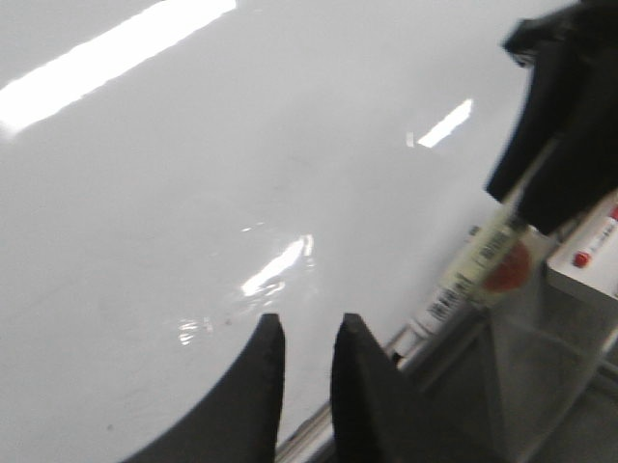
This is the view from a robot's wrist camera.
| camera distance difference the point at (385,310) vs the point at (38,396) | 71 millimetres. |
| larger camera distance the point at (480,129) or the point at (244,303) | The point at (480,129). |
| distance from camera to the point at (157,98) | 309 millimetres. |
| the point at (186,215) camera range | 296 millimetres. |
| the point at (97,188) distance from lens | 284 millimetres. |
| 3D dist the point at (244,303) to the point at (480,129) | 231 millimetres. |
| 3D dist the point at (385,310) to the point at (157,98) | 204 millimetres. |
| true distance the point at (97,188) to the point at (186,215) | 54 millimetres. |
